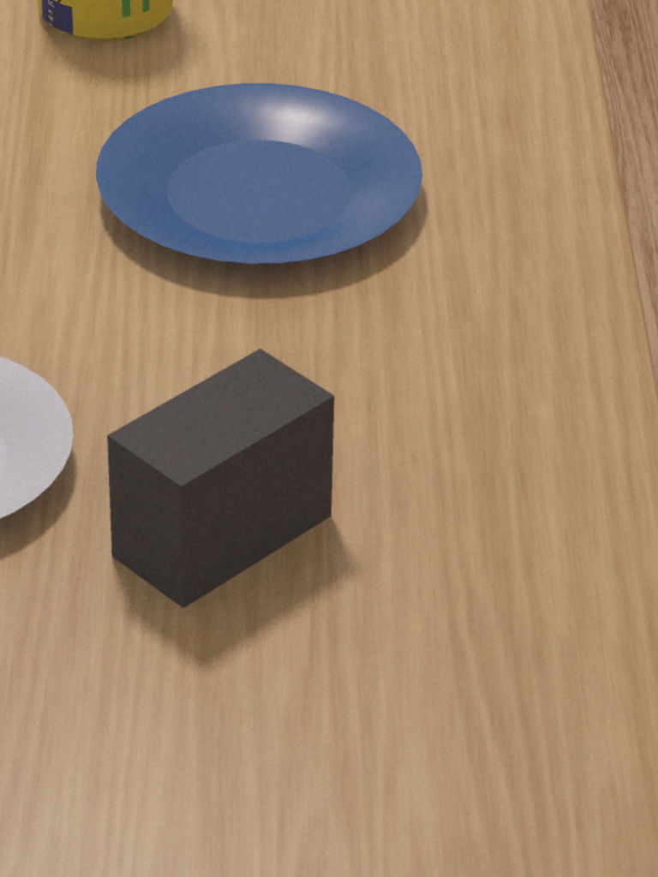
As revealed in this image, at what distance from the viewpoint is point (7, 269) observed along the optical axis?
157.3 centimetres

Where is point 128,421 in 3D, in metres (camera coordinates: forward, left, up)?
(1.470, 0.104, 0.009)

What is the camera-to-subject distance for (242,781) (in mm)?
1270

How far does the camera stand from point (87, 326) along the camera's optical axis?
1533 millimetres

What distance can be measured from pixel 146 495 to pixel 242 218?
1.025ft

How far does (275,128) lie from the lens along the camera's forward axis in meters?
1.677

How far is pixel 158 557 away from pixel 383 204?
0.334 metres

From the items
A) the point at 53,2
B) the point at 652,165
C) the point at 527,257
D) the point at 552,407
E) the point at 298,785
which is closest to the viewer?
the point at 298,785

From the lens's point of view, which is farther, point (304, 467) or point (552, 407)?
point (552, 407)

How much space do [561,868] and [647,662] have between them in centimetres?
13.9

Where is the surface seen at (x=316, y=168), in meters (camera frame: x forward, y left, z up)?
(1.651, 0.007, 0.157)

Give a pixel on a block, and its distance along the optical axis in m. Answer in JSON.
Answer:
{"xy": [220, 476], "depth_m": 1.330}

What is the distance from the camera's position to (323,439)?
1.377 meters

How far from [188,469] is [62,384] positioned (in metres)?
0.192

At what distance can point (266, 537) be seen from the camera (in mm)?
1382

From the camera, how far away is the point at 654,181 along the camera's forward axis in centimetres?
281.8

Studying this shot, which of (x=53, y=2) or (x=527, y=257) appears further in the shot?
(x=53, y=2)

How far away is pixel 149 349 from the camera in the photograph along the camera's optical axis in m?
1.518
